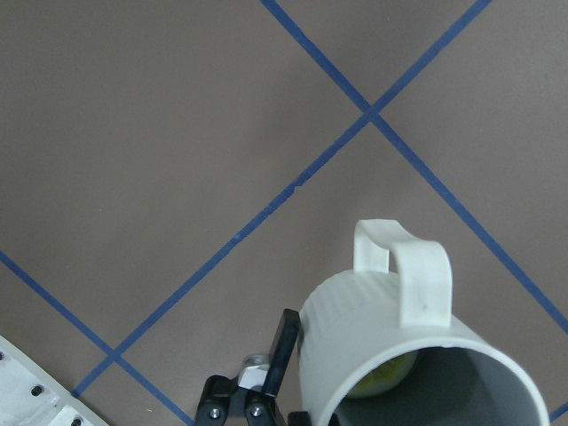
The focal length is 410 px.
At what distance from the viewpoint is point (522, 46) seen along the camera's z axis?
377 mm

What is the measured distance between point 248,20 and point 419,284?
0.316 m

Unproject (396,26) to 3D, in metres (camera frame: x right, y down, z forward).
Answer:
(0.103, -0.174, 0.379)

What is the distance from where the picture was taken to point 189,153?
419mm

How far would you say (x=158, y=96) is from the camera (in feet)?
1.335

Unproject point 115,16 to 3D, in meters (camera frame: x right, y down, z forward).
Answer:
(-0.160, -0.189, 0.392)

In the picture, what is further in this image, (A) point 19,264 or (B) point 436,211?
(A) point 19,264

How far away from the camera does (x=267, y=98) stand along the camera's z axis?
401 millimetres

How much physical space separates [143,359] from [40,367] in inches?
5.06

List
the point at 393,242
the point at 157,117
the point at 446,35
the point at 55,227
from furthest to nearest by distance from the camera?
the point at 55,227 > the point at 157,117 > the point at 446,35 > the point at 393,242

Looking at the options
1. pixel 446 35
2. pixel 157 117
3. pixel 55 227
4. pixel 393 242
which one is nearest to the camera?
pixel 393 242

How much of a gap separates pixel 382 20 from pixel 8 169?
1.338ft

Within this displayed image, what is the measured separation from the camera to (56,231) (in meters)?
0.448

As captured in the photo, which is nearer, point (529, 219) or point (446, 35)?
point (446, 35)

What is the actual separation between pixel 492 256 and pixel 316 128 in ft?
0.736

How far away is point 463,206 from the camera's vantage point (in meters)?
0.415

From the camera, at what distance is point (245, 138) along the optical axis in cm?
41.2

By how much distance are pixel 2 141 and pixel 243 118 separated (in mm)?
255

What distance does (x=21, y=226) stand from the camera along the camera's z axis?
17.70 inches

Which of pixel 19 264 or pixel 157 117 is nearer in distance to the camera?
pixel 157 117

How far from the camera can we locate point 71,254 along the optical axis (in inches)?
17.86

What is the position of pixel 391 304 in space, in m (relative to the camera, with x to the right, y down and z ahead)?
(0.048, 0.040, 0.183)

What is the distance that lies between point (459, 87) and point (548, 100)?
84 millimetres
